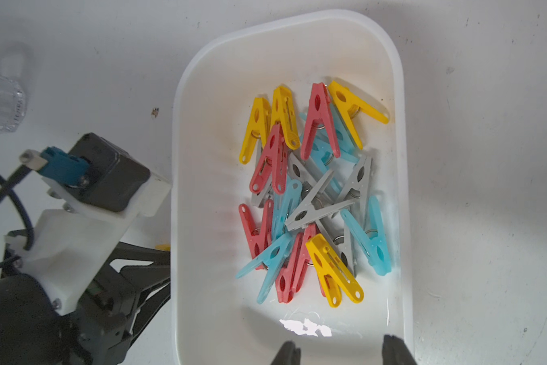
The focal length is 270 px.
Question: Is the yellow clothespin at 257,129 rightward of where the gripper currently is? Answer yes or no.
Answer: no

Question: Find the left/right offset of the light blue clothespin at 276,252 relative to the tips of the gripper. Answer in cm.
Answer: left: 3.2 cm

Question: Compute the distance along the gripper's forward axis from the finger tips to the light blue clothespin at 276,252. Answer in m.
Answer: 0.110 m

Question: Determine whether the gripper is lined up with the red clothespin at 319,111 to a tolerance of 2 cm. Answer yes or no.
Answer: no

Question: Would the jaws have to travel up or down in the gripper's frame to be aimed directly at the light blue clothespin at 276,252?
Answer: down

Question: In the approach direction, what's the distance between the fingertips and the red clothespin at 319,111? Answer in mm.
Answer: 149 mm

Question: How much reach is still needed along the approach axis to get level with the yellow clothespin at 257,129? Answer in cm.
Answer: 16.2 cm

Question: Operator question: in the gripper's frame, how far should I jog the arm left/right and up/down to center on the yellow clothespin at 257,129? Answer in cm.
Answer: left: 5.0 cm; up: 2.8 cm

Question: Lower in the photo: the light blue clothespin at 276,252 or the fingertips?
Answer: the fingertips

